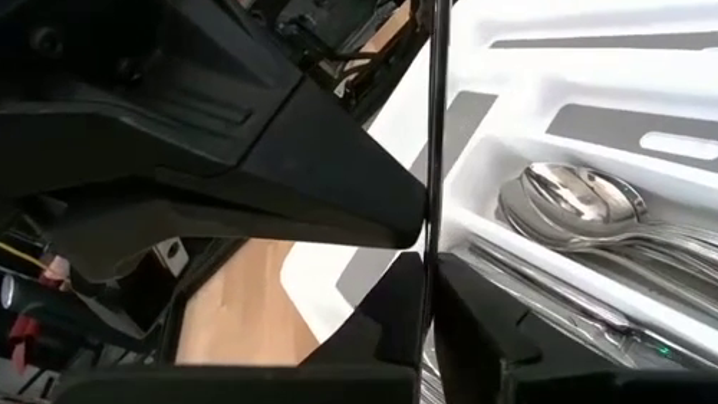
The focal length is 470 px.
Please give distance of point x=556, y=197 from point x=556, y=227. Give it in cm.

around 1.5 centimetres

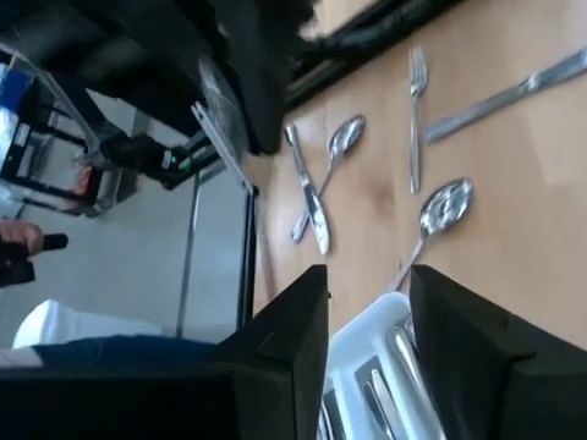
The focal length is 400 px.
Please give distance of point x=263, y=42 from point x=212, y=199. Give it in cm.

around 258.9 centimetres

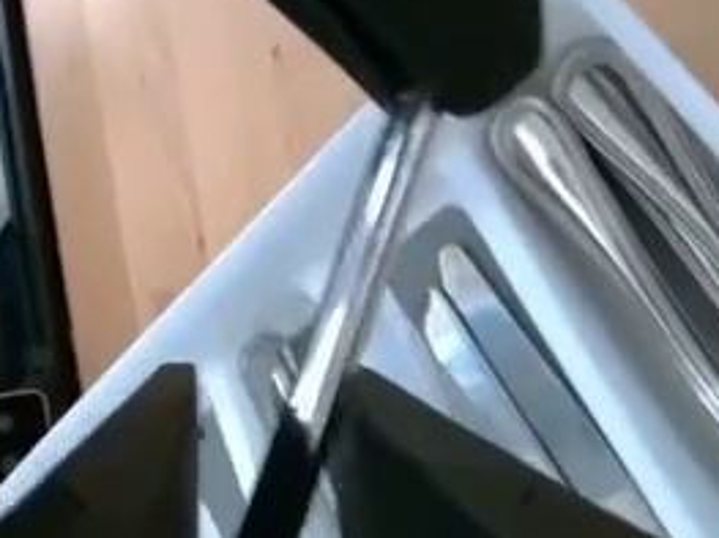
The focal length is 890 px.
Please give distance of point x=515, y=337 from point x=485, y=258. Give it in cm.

around 2.3 centimetres

